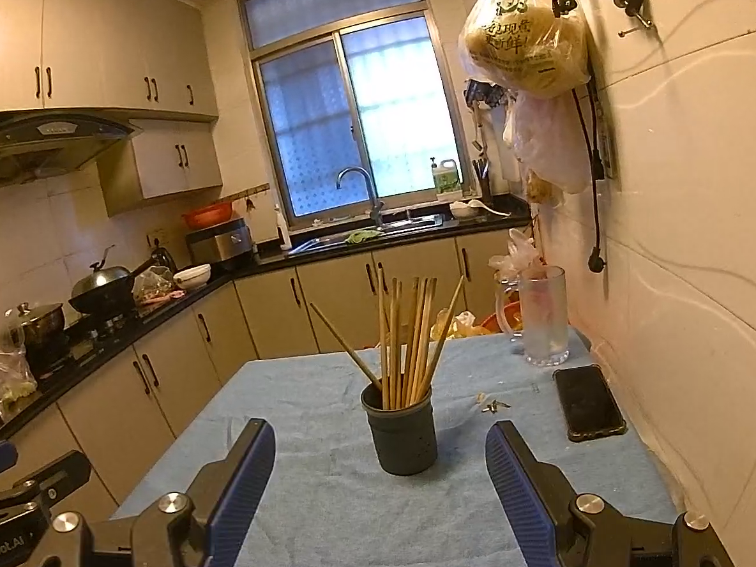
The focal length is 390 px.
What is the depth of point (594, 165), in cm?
62.5
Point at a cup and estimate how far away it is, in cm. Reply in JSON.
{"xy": [543, 283], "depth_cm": 55.7}
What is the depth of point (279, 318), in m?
1.896
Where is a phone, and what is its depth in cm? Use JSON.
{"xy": [592, 413], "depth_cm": 44.9}
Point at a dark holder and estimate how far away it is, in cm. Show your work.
Position in the image: (404, 433)
Edge pixels: (371, 432), (433, 424)
Span in pixels = √((433 - 371)² + (432 - 424)²) = 63 px
Actual span ≈ 7.1 cm
Distance from the camera = focal length × actual span / span in pixels = 390 × 7.1 / 63 = 44.0 cm
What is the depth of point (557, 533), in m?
0.075
